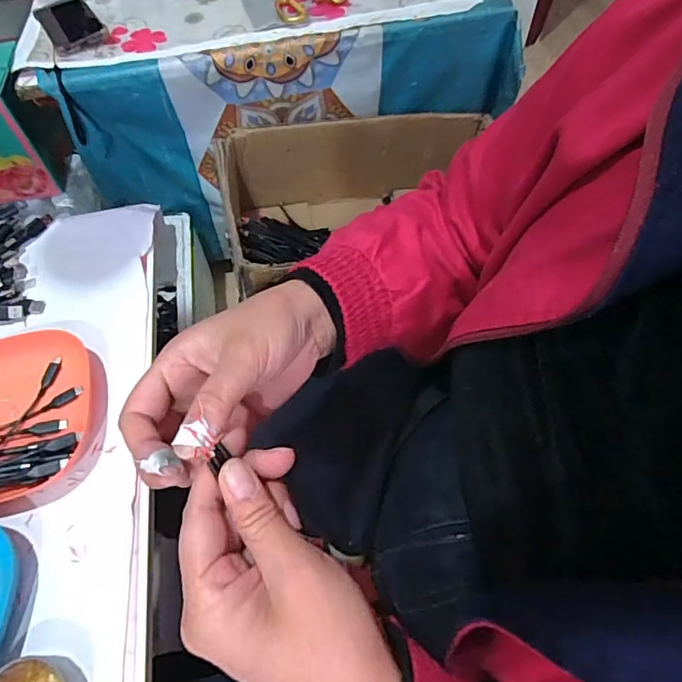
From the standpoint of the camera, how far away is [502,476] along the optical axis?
0.291 meters

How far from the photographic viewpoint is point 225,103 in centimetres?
71.7

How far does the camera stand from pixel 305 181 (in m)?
0.863

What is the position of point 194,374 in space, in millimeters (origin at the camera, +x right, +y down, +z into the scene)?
(-84, 16, 292)

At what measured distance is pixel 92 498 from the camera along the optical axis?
41.2 cm

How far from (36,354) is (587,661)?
1.459 ft

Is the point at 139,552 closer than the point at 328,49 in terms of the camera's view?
Yes

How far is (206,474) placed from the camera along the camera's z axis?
258 millimetres

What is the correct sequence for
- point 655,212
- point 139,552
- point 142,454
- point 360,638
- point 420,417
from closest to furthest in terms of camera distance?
1. point 655,212
2. point 360,638
3. point 142,454
4. point 139,552
5. point 420,417

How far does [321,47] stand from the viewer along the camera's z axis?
0.676 meters

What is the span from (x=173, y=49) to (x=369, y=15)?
29.0 centimetres

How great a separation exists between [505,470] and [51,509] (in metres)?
0.338

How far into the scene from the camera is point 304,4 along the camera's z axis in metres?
0.695

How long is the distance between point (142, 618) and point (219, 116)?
64.8cm

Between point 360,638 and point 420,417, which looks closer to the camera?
point 360,638

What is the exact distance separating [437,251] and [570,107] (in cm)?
15.1

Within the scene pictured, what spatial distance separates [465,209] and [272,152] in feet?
1.675

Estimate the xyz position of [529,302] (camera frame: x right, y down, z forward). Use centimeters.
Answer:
(9.5, -2.4, 27.3)

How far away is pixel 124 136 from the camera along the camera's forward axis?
2.427 feet

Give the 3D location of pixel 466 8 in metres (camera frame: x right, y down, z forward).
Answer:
(0.182, -0.487, 0.692)

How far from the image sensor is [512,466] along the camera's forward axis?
0.934 ft

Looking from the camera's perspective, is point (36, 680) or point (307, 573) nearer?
point (307, 573)

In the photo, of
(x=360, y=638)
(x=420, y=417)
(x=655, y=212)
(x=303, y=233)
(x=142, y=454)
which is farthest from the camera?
(x=303, y=233)
